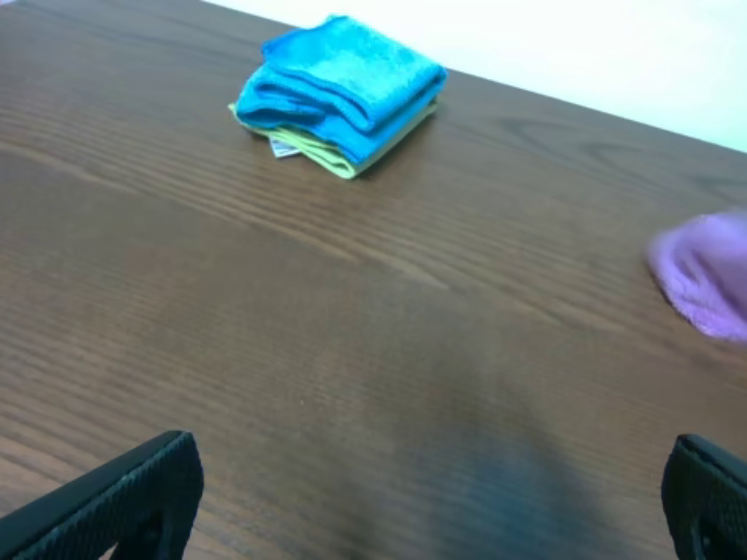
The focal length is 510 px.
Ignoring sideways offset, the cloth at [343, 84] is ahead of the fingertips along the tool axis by 0.306 m.
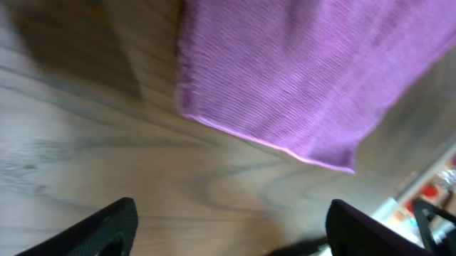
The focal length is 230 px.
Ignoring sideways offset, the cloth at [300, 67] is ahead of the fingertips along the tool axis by 0.096 m.
